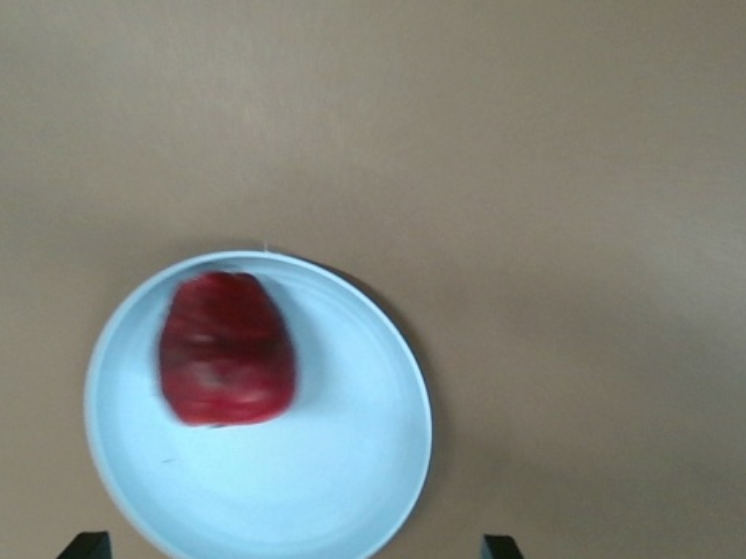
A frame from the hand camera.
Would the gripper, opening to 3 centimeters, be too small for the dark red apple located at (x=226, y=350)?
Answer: Yep
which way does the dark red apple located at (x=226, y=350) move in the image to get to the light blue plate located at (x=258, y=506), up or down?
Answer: Down
